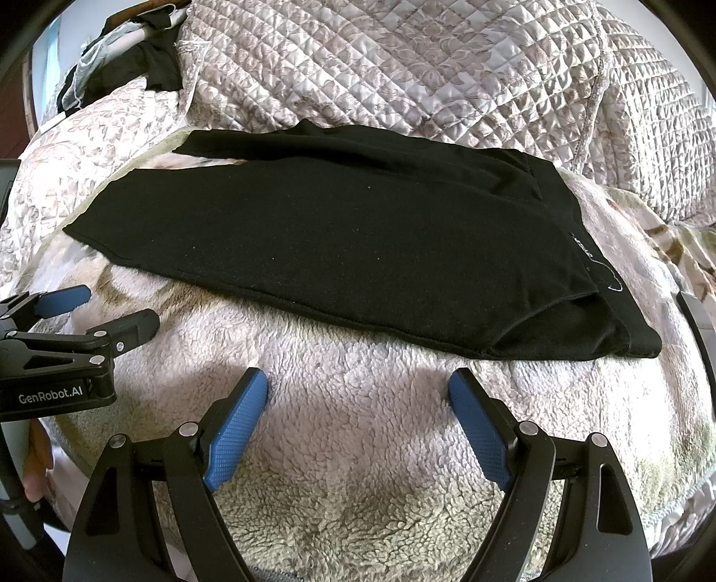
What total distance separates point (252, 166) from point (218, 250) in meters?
0.155

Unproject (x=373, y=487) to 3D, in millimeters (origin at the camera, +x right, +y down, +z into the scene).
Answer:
(6, 67, 83)

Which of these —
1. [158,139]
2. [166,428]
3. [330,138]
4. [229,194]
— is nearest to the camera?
[166,428]

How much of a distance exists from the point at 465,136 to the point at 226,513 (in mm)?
515

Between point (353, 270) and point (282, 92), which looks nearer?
point (353, 270)

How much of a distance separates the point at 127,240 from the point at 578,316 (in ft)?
1.161

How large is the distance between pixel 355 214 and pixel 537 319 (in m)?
0.136

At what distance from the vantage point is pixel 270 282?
0.142m

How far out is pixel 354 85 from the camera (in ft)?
1.157

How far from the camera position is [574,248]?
0.550 feet

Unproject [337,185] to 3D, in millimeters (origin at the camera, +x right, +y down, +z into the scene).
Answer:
(-16, -97, 220)

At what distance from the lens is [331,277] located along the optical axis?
0.145 m

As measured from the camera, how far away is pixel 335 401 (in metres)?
0.107

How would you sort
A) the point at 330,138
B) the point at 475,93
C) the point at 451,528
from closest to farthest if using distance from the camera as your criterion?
the point at 451,528 → the point at 330,138 → the point at 475,93

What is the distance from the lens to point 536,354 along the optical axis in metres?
0.110

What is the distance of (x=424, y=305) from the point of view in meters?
0.131

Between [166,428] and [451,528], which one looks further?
[166,428]

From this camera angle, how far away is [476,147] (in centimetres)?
38.0

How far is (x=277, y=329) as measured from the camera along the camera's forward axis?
130 millimetres

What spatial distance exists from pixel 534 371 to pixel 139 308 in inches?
9.10

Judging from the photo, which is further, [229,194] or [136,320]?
[229,194]

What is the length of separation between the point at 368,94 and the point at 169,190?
0.336 metres

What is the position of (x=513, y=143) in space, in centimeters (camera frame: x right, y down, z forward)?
(27.2, -26.9, 36.0)
